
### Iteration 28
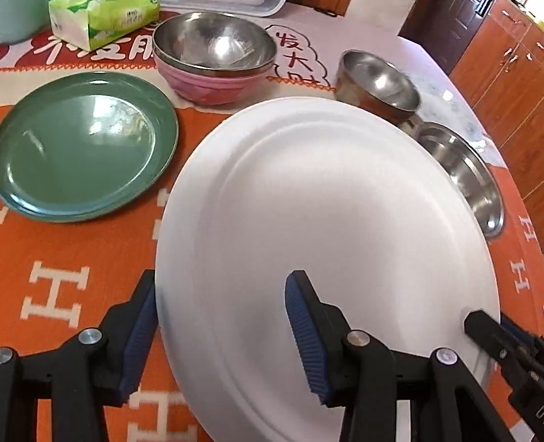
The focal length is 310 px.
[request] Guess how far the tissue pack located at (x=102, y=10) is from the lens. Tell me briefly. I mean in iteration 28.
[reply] Somewhere near 26.3 centimeters.

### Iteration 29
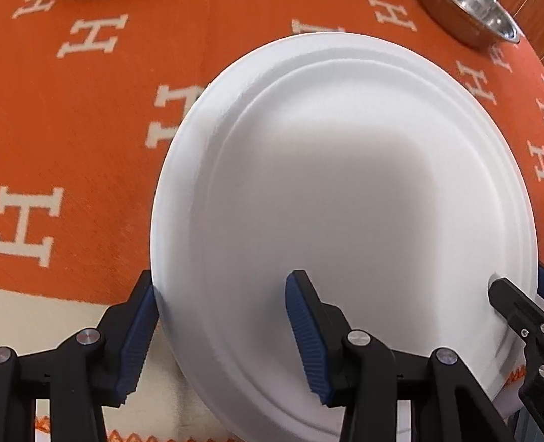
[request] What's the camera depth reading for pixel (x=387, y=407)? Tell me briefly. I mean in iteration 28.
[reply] Roughly 6.0 centimeters.
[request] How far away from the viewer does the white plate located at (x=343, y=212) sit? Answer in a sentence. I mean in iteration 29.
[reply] It's roughly 14.6 centimeters from the lens.

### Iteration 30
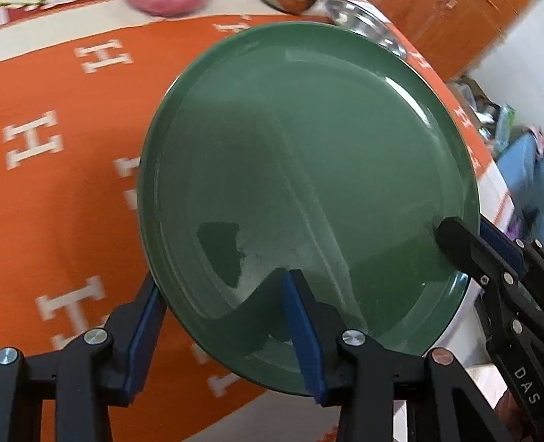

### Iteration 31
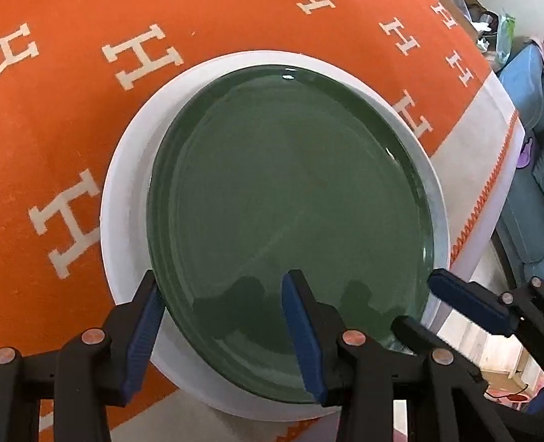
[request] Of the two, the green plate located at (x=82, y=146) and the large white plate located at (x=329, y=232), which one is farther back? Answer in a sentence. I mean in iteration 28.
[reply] It would be the green plate.
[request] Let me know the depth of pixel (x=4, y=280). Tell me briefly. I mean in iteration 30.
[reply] Around 15.0 centimeters.

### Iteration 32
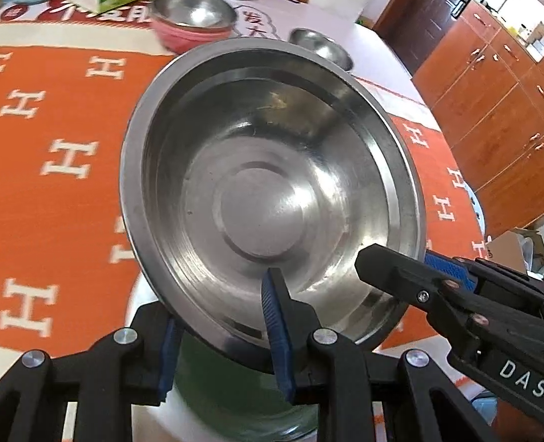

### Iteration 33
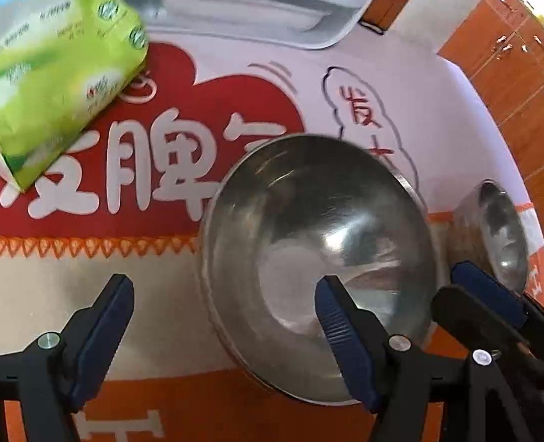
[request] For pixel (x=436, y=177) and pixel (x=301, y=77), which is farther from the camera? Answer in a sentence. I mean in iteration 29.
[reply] Pixel (x=436, y=177) is deeper.
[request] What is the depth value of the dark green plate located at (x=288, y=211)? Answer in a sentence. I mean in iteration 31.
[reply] That's 14.2 centimeters.
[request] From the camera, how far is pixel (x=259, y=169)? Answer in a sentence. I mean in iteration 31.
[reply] It's roughly 13.9 centimeters from the lens.
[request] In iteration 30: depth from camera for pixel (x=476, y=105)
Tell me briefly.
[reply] Roughly 144.1 centimeters from the viewpoint.
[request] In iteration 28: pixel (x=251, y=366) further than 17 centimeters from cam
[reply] No
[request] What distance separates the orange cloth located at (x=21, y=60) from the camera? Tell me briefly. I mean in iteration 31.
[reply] Roughly 13.9 centimeters.
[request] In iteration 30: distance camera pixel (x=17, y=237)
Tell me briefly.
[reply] Depth: 16.4 centimeters.
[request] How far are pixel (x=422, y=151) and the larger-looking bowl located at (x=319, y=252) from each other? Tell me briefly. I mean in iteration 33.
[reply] Just about 20.5 centimeters.
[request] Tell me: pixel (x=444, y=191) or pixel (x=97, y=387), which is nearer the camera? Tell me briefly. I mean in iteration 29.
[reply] Should be pixel (x=97, y=387).
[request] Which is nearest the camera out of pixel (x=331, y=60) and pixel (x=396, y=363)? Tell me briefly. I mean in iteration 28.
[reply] Should be pixel (x=396, y=363).
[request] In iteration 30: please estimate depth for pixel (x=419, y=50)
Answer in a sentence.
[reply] It's 155.7 centimeters away.
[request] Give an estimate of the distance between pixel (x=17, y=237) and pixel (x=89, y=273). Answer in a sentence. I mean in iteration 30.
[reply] I'd say 6.3 centimeters.
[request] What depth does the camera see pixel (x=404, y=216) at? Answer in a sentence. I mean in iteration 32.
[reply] That's 16.0 centimeters.
